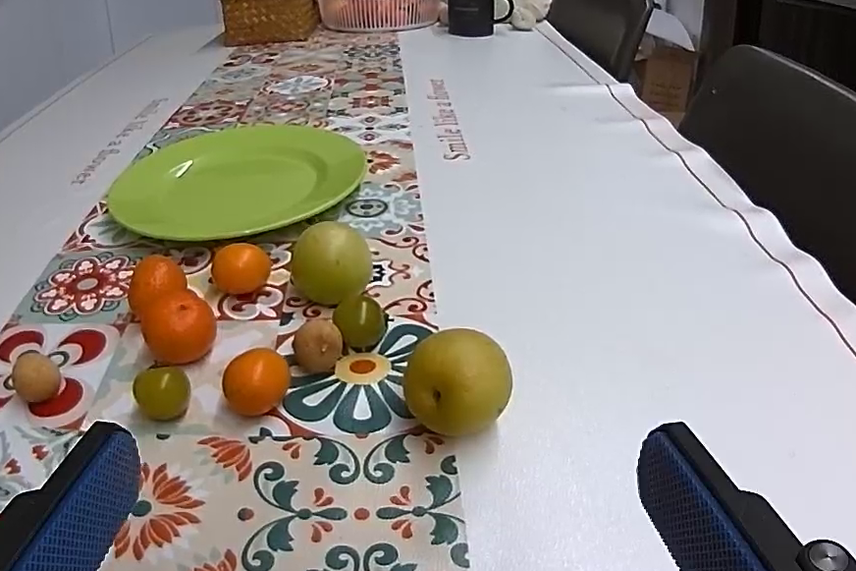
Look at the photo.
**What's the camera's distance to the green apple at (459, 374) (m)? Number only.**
0.252

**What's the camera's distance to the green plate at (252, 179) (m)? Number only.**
0.512

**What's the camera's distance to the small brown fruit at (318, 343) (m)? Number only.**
0.301

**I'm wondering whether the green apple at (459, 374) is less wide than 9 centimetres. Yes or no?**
yes

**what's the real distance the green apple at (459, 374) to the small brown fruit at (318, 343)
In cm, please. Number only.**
8.2

